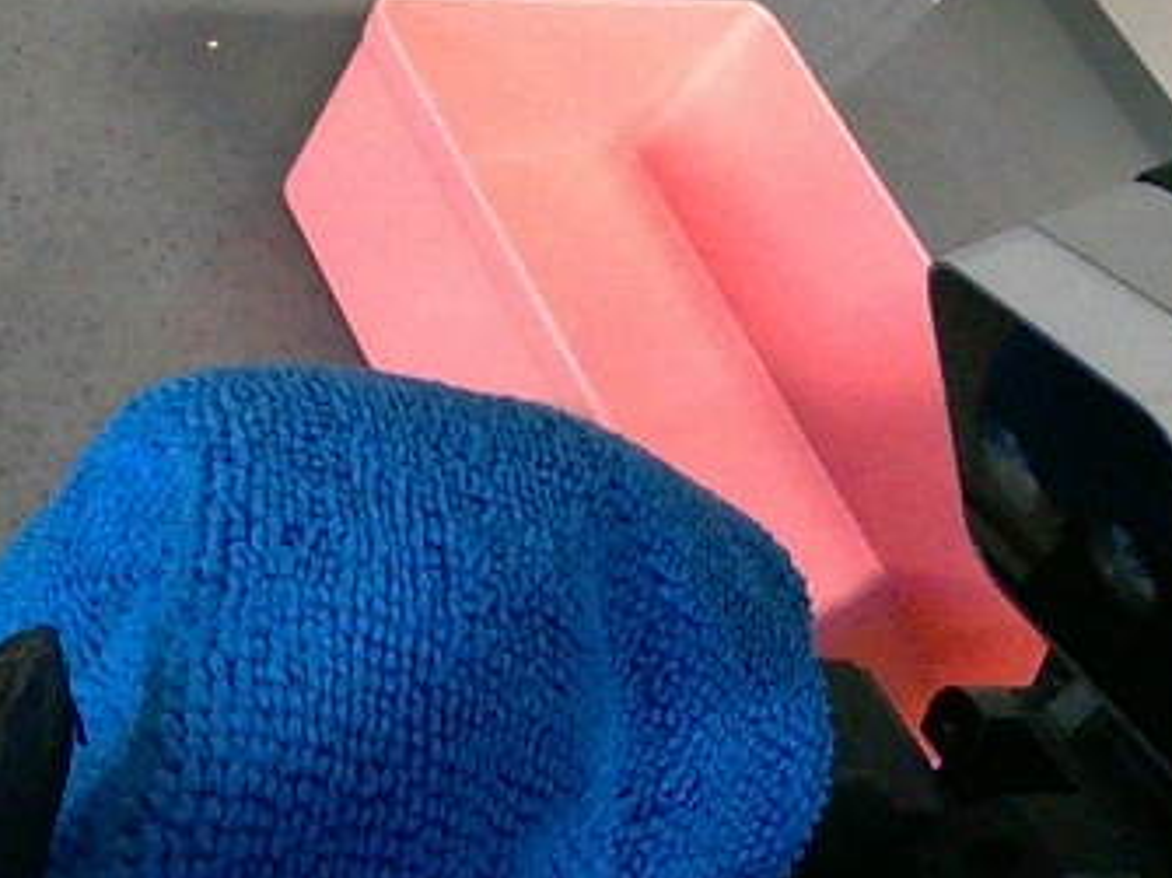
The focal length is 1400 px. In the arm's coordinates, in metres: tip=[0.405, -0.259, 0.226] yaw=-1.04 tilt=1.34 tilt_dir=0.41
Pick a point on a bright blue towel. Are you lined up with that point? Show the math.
Bright blue towel: pixel (446, 683)
Spot straight below the gripper: (540, 760)
Error right in the image ≈ -0.010 m
Error up in the image ≈ 0.002 m
Image right, in the arm's axes = (cos(yaw), sin(yaw)) = (cos(-1.04), sin(-1.04)) = (0.506, -0.862)
Image up, in the arm's axes = (-sin(yaw), cos(yaw)) = (0.862, 0.506)
Move = error right · image right + error up · image up = -0.010 · (0.506, -0.862) + 0.002 · (0.862, 0.506) = (-0.003, 0.010) m
Goal = tip + move = (0.405, -0.259) + (-0.003, 0.010) = (0.402, -0.249) m
Length of the move = √((-0.003)² + 0.010²) = 0.010 m
Lined up (within 0.02 m)? 0.010 < 0.02, so yes
